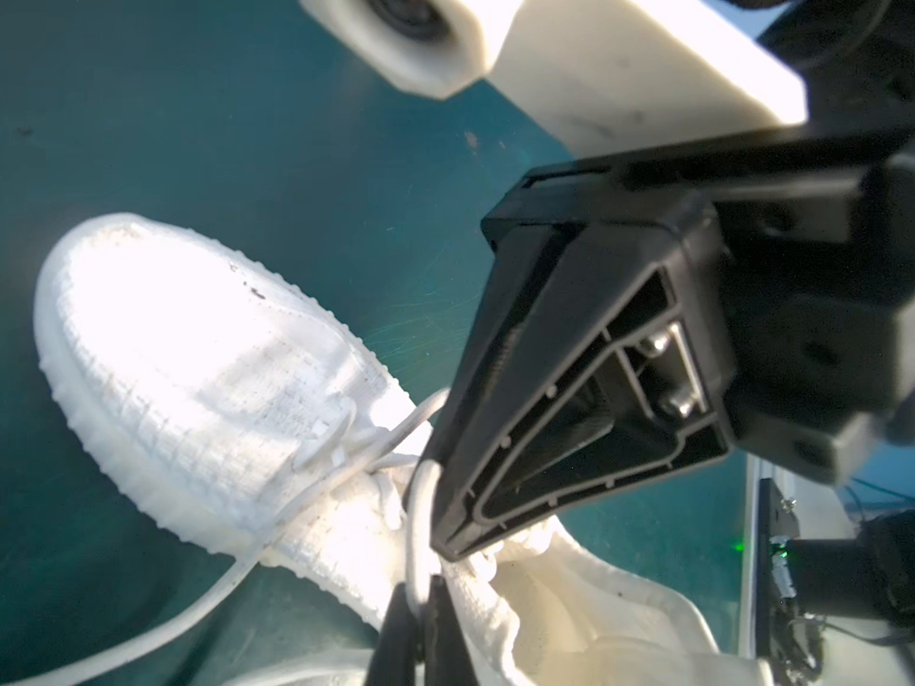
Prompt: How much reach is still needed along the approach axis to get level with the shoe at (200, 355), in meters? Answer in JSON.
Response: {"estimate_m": 0.050}

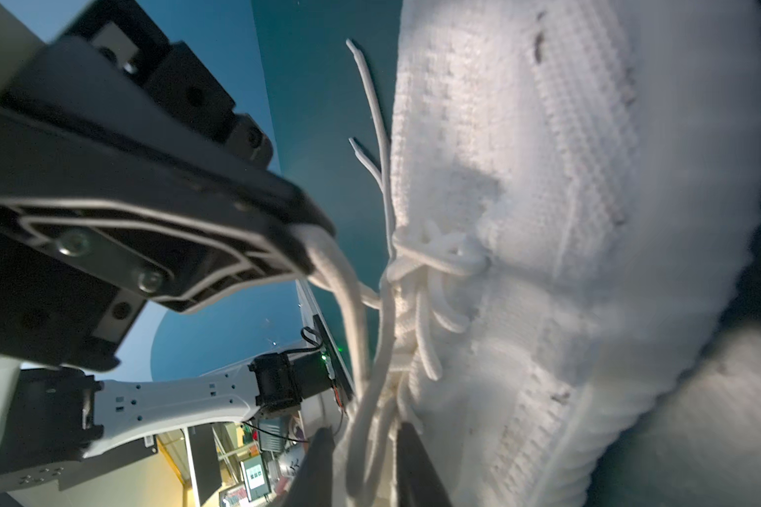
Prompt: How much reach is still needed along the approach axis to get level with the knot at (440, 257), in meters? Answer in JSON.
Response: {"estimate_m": 0.023}

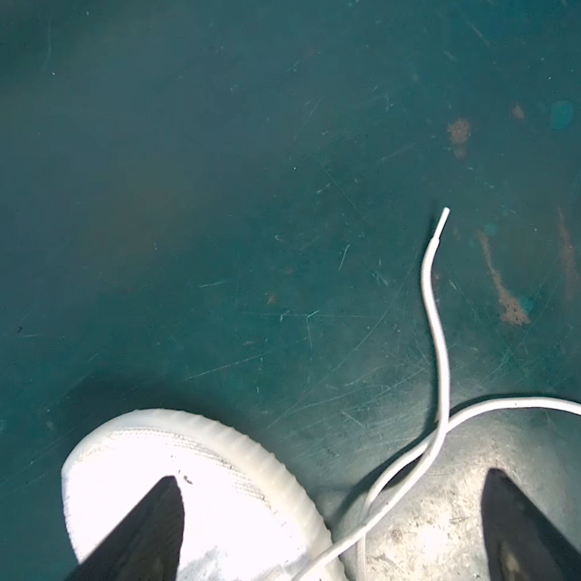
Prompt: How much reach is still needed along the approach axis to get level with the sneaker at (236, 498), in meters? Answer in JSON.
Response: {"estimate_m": 0.061}

